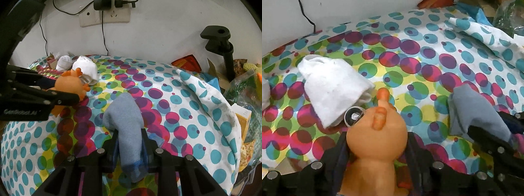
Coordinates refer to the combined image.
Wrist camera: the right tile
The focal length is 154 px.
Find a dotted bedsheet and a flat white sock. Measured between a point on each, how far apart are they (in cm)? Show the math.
Dotted bedsheet: at (427, 67), depth ≈ 19.7 cm
Flat white sock: at (335, 90), depth ≈ 13.6 cm
Gap across the image ≈ 11.1 cm
Depth gap = 19.7 - 13.6 = 6.1 cm
Straight-line distance = sqrt(gap across the image^2 + depth gap^2) = sqrt(11.1^2 + 6.1^2) = 12.7 cm
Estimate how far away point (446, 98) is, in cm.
17.4
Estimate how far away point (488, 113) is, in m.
0.124
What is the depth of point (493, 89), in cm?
17.8
